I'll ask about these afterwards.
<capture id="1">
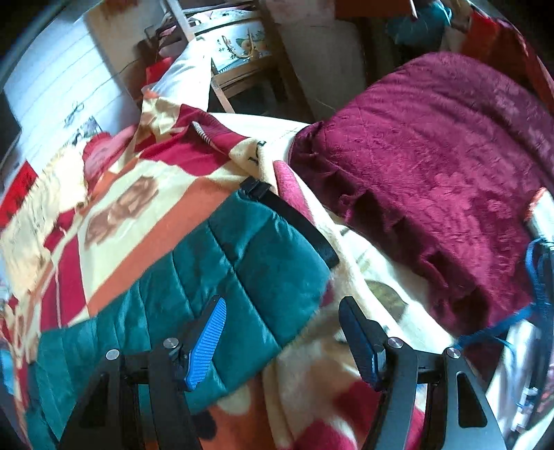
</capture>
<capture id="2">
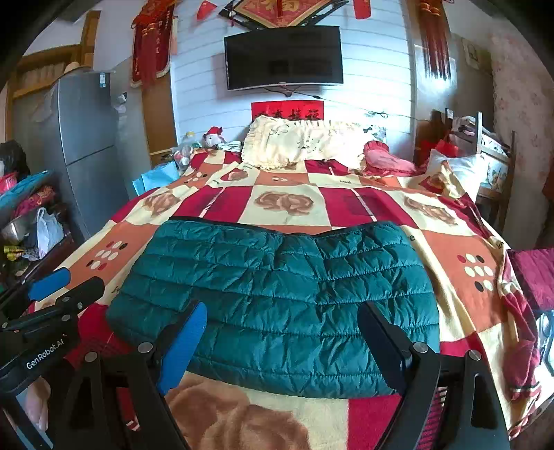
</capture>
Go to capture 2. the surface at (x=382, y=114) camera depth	1.07 meters.
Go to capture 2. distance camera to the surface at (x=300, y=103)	1.17 meters.
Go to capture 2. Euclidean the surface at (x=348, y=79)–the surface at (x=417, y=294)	1.38 meters.
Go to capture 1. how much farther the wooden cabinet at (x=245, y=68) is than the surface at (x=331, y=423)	0.50 meters.
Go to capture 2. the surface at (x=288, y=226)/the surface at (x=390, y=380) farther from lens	The surface at (x=288, y=226).
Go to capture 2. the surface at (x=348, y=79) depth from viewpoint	1.00 meters.
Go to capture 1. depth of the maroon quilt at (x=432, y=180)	0.16 meters.
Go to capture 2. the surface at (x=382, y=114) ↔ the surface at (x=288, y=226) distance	1.16 meters.
